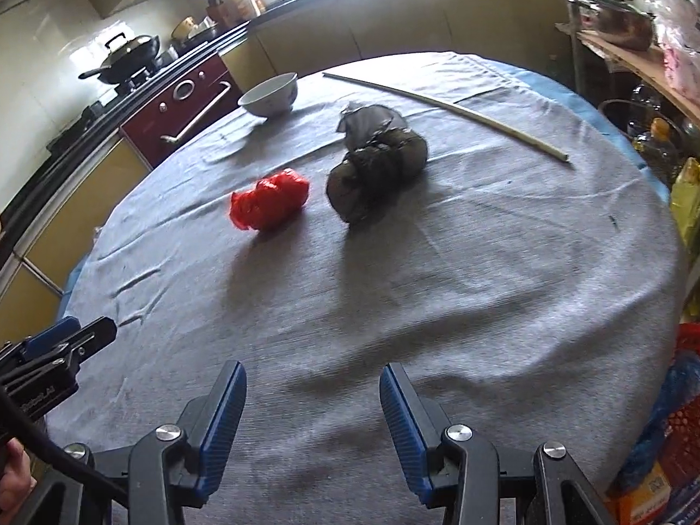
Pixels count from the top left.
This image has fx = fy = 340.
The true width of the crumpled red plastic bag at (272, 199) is 4.9 centimetres.
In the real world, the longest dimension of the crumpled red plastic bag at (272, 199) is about 8.6 centimetres.
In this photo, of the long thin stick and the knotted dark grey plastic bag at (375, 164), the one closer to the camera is the knotted dark grey plastic bag.
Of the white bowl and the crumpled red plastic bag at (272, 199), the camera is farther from the white bowl.
